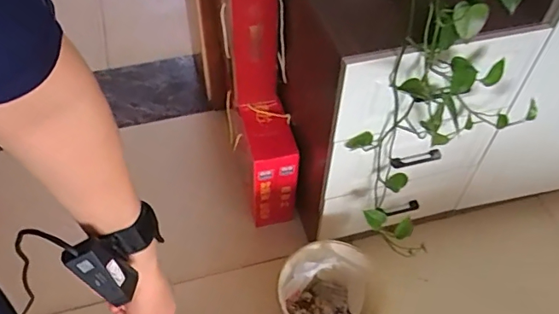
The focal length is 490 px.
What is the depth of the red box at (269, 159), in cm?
125.3
